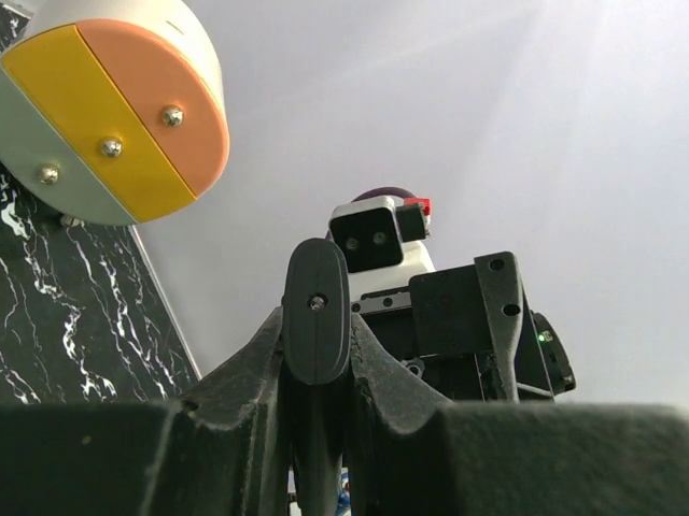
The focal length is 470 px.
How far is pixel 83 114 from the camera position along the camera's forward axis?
0.459 m

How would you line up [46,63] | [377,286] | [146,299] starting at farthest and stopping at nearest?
[146,299]
[46,63]
[377,286]

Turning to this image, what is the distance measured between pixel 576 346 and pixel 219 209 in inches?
25.87

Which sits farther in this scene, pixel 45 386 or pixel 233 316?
pixel 233 316

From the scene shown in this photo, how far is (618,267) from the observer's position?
2.555ft

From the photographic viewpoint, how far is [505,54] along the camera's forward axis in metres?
0.725

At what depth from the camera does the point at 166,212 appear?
56.5 cm

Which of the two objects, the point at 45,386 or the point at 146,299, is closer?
the point at 45,386

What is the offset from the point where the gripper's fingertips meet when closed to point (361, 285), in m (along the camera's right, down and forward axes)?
(0.019, -0.002, 0.149)

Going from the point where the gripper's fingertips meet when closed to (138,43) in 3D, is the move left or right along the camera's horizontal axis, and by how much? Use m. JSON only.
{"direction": "left", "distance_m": 0.187}

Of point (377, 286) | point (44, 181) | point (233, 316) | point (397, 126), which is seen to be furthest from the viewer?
point (233, 316)

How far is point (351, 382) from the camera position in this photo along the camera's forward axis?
0.092 metres

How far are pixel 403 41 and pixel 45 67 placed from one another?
20.04 inches

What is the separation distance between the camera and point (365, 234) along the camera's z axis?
0.293 m

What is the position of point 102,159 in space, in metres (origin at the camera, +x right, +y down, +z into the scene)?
(-0.264, -0.107, 0.495)

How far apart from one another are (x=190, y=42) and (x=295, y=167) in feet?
1.018

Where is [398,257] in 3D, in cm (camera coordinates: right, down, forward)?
(3.4, 0.0, 29.6)

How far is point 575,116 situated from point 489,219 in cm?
20.2

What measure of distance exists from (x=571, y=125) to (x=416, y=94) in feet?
0.805

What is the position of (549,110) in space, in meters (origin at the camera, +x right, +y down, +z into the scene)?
(0.318, -0.230, 0.735)

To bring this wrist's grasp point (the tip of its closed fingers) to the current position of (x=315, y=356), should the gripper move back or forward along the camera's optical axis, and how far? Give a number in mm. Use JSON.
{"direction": "back", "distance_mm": 56}

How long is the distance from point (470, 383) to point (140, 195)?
443 millimetres

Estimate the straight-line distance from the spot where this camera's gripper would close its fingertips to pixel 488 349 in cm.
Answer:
13.0

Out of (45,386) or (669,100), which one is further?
(669,100)

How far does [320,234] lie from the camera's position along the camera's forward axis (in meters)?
0.796

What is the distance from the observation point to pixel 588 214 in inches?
30.05

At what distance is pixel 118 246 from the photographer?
0.683m
